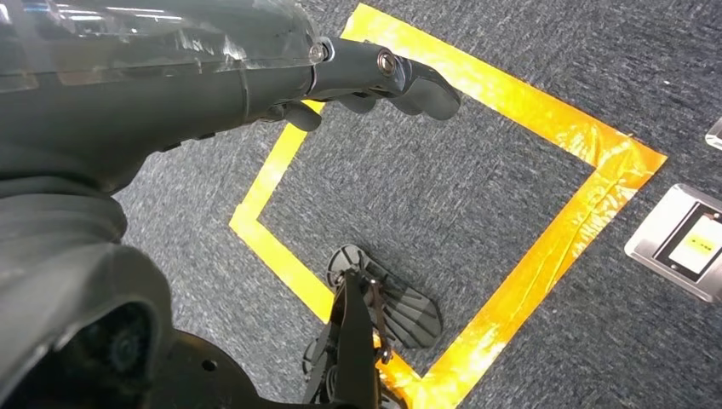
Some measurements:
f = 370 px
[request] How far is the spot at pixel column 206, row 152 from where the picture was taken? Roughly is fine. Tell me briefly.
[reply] Approximately 121 cm.
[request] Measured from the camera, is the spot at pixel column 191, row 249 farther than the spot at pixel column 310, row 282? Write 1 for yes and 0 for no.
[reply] 1
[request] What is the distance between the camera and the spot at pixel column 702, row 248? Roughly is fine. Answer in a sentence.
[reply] It's roughly 64 cm from the lens.
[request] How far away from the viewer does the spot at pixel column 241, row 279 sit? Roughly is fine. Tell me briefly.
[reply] Approximately 114 cm.
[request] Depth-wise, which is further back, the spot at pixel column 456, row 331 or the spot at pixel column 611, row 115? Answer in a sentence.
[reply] The spot at pixel column 456, row 331 is further.
